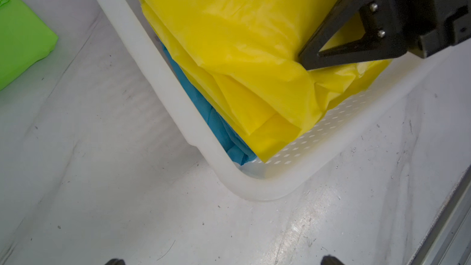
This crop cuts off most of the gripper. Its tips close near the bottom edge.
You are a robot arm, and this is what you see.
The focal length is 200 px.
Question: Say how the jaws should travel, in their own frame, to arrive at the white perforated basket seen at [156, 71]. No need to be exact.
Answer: The gripper should go 4cm to the left, 7cm up and 8cm forward.

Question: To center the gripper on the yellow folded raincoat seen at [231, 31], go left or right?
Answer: The answer is right.

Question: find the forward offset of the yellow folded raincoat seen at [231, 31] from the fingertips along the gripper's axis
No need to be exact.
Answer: Still 11cm.

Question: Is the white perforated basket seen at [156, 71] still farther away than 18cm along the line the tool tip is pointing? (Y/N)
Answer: N

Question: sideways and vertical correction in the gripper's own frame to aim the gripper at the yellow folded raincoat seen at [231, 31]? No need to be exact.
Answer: The alignment correction needed for the yellow folded raincoat seen at [231, 31] in the gripper's frame is 1cm to the right and 9cm up.

